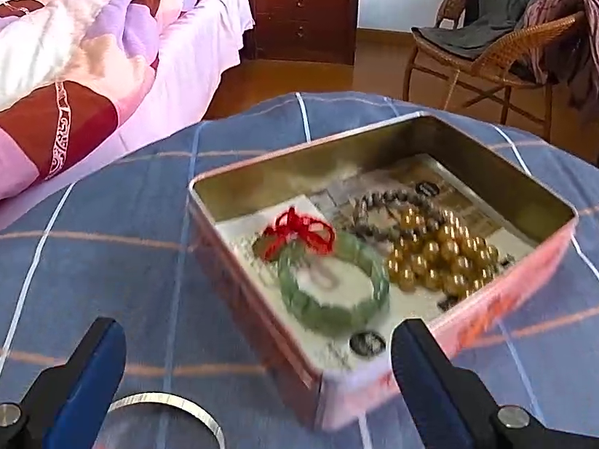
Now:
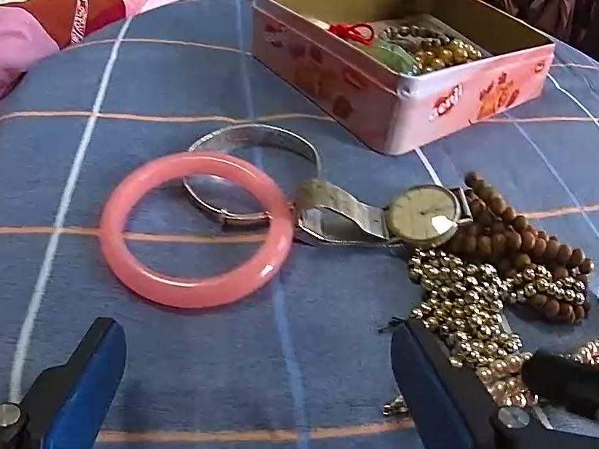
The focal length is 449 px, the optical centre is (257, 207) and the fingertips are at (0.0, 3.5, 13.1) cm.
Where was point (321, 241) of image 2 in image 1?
out of view
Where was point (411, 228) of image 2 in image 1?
out of view
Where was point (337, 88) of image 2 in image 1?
[265, 342]
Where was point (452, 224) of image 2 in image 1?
out of view
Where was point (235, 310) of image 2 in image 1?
out of view
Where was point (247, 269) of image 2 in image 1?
out of view
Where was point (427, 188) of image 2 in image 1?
out of view
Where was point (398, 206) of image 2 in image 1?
out of view
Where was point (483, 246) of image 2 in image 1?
out of view
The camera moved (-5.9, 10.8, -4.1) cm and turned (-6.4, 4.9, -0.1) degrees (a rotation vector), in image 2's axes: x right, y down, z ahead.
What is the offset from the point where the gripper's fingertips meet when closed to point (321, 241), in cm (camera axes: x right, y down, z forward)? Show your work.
Match in image 1: out of view, so can't triangulate
Estimated depth ≈ 18.5 cm
Right of the camera = (x - centre x) * depth / focal length = (321 - 257) * 18.5 / 449 = 2.6 cm
Down from the camera = (y - centre y) * depth / focal length = (241 - 207) * 18.5 / 449 = 1.4 cm
Offset = (right, down, depth) - fingertips = (2.6, 1.4, 18.5) - (0.0, 3.5, 13.1) = (2.6, -2.1, 5.4) cm
If I closed now, would that point be between the fingertips? no
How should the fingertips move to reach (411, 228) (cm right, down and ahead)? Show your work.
Match in image 1: out of view, so can't triangulate
Estimated depth ≈ 18.1 cm
Right of the camera ≈ 6.5 cm
Down from the camera ≈ 0.9 cm
Offset = (right, down, depth) - fingertips = (6.5, 0.9, 18.1) - (0.0, 3.5, 13.1) = (6.5, -2.6, 5.0) cm
If I closed now, would that point be between the fingertips? no
